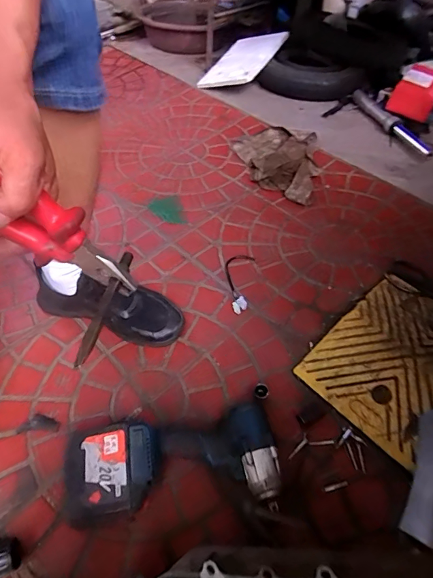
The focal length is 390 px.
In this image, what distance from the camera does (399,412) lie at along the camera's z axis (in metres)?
0.582

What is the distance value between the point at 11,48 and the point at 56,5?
82mm

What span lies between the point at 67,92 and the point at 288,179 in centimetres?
63.3

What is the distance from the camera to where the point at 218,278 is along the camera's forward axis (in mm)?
773

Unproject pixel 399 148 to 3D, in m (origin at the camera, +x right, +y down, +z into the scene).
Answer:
(0.492, -0.377, 1.048)

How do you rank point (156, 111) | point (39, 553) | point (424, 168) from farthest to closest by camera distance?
point (156, 111)
point (424, 168)
point (39, 553)

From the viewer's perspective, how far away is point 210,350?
68.6 centimetres

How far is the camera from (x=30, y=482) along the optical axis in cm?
55.5

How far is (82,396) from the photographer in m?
0.639

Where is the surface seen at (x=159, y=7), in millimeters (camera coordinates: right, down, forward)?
(-242, -1198, 1659)

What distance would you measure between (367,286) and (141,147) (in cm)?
71.3

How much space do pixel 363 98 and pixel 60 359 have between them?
111.8cm

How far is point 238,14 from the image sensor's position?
4.815 feet

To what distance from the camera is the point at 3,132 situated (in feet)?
0.919

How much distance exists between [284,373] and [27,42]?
545mm

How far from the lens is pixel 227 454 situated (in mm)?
541

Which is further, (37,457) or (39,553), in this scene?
(37,457)

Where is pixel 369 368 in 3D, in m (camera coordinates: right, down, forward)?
(0.244, 0.126, 0.622)

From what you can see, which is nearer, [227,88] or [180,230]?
[180,230]

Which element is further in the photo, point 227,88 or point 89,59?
point 227,88

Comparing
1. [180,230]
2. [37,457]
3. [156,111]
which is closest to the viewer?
[37,457]

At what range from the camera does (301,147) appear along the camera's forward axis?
3.274 ft

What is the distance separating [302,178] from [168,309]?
18.57 inches
